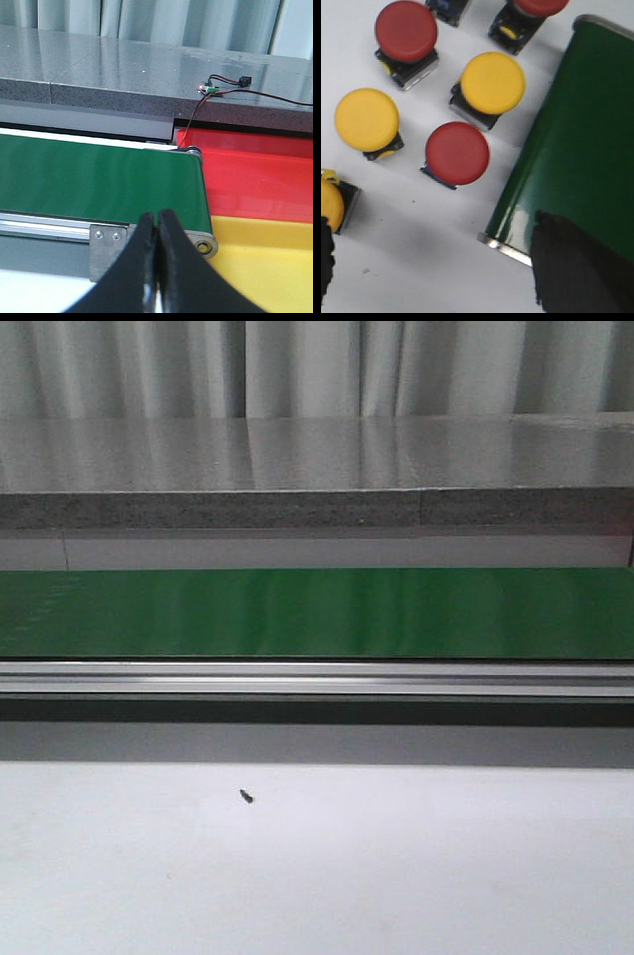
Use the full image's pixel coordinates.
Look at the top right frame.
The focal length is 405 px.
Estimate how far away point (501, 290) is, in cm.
30.5
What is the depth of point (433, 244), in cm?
30.7
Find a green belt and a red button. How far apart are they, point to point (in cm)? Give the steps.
Green belt: at (612, 135), depth: about 24.9 cm
Red button: at (457, 152), depth: about 23.8 cm
Offset in the image plane: about 9.6 cm
Depth offset = 24.9 - 23.8 = 1.1 cm
Distance = sqrt(offset in the image plane^2 + depth offset^2) = sqrt(9.6^2 + 1.1^2) = 9.7 cm
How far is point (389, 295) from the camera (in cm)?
30.2
